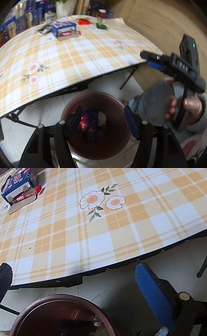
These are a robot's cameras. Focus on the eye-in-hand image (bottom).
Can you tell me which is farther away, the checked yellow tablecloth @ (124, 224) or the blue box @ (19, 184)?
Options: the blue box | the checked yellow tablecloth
the blue box
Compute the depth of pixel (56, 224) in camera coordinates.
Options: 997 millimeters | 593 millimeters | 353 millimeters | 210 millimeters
210 millimeters
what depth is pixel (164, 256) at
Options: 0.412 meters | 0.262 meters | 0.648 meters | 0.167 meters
0.648 meters
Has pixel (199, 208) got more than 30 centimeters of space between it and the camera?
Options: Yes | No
No
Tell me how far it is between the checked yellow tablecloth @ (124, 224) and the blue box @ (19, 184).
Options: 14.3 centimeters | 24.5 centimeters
24.5 centimeters
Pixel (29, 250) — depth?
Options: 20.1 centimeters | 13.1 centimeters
20.1 centimeters
